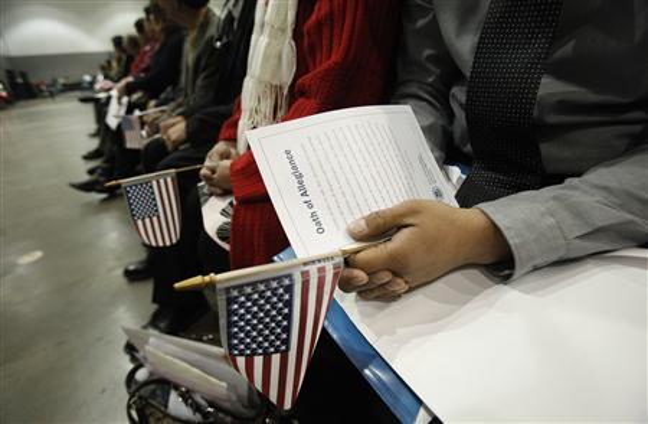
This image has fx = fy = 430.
Could you tell me how far apart the wooden flag stick seen at 268,268 and the white paper document seen at 344,170 really are?
(A) 167 millimeters (B) 97 millimeters (C) 494 millimeters (D) 287 millimeters
=> (A) 167 millimeters
Which object has the greater depth, the point at 297,155 or the small handheld flag seen at 277,323?
(A) the point at 297,155 (B) the small handheld flag seen at 277,323
=> (A) the point at 297,155
Quick one: the wooden flag stick seen at 268,268 or the white paper document seen at 344,170, which is farther out from the camera?
(A) the wooden flag stick (B) the white paper document
=> (B) the white paper document
